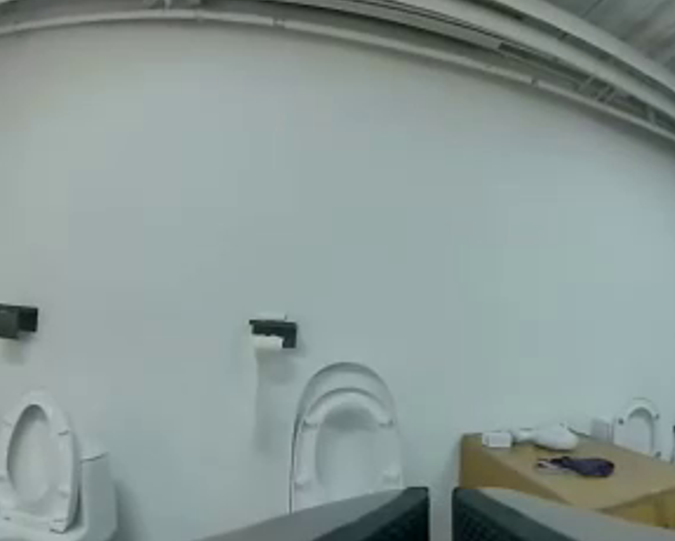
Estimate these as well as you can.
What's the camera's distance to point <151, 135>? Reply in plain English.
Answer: It's 1.53 metres away.
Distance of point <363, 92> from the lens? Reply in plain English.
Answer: Looks like 1.63 metres.
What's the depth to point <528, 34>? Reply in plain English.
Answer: The depth is 1.40 metres.
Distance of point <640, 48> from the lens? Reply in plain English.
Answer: 1.46 metres.
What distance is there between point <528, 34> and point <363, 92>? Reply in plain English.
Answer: I get 0.84 metres.
